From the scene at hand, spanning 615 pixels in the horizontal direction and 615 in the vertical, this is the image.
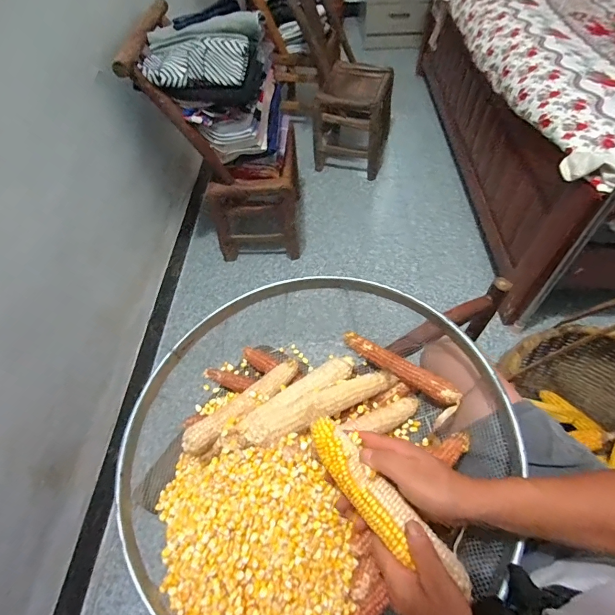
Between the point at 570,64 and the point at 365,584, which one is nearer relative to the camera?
the point at 365,584

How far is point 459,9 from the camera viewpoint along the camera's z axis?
141.1 cm

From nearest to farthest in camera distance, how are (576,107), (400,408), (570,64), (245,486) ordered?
(245,486) → (400,408) → (576,107) → (570,64)

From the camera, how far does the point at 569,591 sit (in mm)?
352

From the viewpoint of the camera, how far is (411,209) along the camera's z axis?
4.722ft

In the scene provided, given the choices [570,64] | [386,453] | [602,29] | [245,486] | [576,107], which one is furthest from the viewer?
[602,29]

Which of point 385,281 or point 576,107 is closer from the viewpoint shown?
point 576,107

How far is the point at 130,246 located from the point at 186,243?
22.3cm

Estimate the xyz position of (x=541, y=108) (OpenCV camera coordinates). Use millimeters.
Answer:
(572, -486, 925)

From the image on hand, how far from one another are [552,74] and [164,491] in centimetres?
125.4

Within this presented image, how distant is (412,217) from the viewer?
141.5cm

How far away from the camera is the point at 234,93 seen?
0.863 m

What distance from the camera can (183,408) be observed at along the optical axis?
39.88 inches

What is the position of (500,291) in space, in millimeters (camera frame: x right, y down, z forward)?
(366, -30, 716)

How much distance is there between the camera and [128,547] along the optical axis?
0.443m

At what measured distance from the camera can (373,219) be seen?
1401 millimetres

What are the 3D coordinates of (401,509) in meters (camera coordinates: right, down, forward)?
(0.099, 0.213, 0.398)

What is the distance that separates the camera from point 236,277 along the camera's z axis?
49.60 inches

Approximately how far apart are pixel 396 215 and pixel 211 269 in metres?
0.706

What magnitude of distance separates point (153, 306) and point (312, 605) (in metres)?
0.862

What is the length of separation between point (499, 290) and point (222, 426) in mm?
556

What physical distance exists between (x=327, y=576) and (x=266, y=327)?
2.586 ft

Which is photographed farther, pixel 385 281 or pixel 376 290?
pixel 385 281
